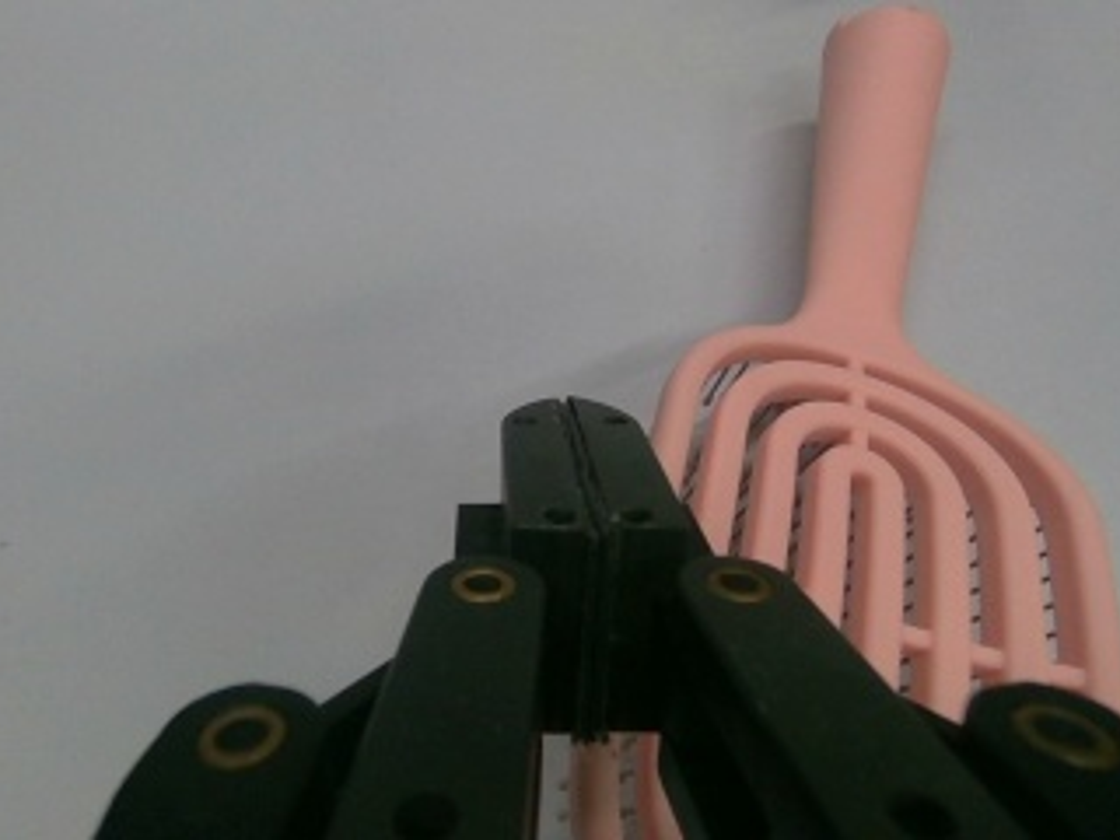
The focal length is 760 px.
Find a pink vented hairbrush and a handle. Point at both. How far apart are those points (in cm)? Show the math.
Pink vented hairbrush: pixel (855, 477), depth ≈ 11.2 cm
Handle: pixel (887, 47), depth ≈ 18.4 cm
Offset across the image ≈ 10.9 cm
Depth offset = 18.4 - 11.2 = 7.2 cm
Straight-line distance = sqrt(offset across the image^2 + depth offset^2) = sqrt(10.9^2 + 7.2^2) = 13.1 cm
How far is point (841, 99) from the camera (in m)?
0.184
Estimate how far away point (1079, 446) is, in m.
0.166
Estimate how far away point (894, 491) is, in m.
0.108
